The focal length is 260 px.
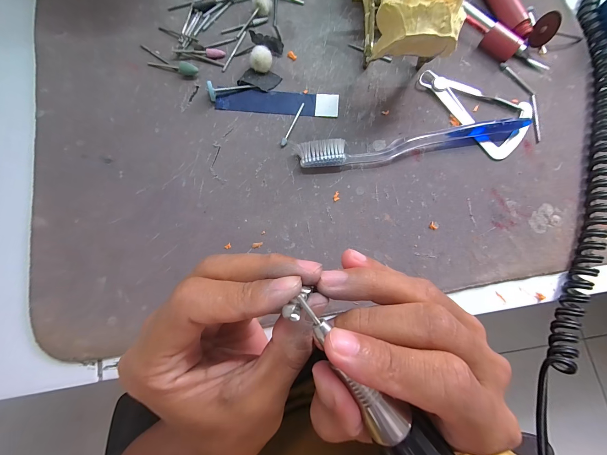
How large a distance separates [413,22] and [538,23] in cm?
16.9

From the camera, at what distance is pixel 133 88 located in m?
0.219

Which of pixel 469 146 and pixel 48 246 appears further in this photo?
pixel 469 146

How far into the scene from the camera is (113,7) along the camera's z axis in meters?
0.233

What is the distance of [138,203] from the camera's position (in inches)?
7.83

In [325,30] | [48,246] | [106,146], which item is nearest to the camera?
[48,246]

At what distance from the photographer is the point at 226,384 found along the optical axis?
0.380 ft

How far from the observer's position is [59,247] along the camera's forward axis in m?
0.187

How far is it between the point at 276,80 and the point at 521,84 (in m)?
0.217

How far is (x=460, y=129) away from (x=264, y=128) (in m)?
0.159

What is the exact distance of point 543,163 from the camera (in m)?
0.214

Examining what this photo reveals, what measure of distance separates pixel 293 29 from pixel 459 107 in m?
0.163

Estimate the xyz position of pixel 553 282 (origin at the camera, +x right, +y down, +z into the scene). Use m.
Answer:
(0.192, 0.042, 0.197)

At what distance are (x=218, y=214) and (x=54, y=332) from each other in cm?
13.7

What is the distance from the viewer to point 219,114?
0.705 feet

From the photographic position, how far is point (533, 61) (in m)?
0.232

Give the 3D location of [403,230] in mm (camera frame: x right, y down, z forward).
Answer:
(78, 2, 200)

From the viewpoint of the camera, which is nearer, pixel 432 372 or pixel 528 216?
pixel 432 372

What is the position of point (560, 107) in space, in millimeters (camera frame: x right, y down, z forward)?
(225, -105, 225)

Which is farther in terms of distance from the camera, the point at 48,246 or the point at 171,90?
the point at 171,90

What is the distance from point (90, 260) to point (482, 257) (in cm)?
29.5

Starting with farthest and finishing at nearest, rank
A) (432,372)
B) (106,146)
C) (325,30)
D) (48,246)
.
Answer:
(325,30)
(106,146)
(48,246)
(432,372)

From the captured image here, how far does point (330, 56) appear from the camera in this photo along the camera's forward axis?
0.751 ft
